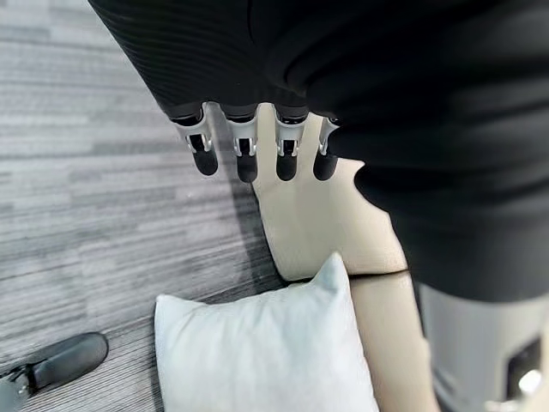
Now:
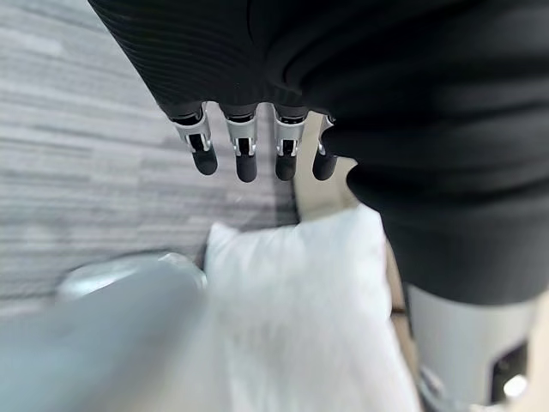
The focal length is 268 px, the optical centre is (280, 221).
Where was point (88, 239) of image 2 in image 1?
[24, 270]
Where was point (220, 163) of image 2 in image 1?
[162, 161]
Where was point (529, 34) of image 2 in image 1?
on the gripper
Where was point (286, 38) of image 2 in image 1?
on the gripper
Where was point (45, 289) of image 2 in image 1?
out of view
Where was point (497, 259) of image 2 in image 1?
on the gripper
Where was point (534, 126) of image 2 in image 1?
on the gripper
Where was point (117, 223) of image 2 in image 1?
[53, 247]
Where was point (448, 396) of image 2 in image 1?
on the gripper
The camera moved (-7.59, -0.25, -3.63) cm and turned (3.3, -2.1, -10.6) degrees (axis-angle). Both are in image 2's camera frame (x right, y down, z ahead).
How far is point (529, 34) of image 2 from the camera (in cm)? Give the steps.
In image 1: it moves with the camera, so can't triangulate
Depth ≈ 3.9 cm
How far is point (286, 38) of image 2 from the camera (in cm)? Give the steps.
In image 1: it moves with the camera, so can't triangulate
Depth ≈ 6.0 cm
